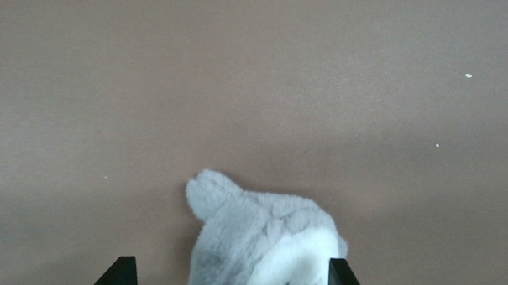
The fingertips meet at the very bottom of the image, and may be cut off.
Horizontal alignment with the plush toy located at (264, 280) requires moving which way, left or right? right
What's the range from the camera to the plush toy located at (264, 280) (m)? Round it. 0.15
